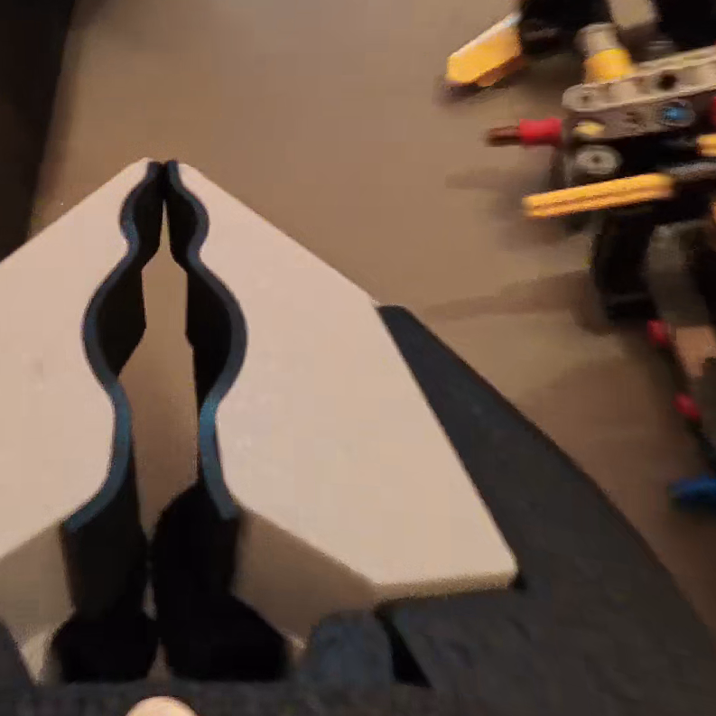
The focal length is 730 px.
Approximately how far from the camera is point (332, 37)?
0.716 ft

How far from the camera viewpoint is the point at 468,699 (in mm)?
64

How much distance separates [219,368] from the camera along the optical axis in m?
0.10

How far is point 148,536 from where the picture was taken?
0.571 feet

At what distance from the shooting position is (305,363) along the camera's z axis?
0.291 ft

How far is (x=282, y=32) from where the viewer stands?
22.1 centimetres

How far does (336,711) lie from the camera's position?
0.06 m

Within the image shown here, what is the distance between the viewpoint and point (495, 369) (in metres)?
0.18

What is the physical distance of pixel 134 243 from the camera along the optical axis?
4.13 inches
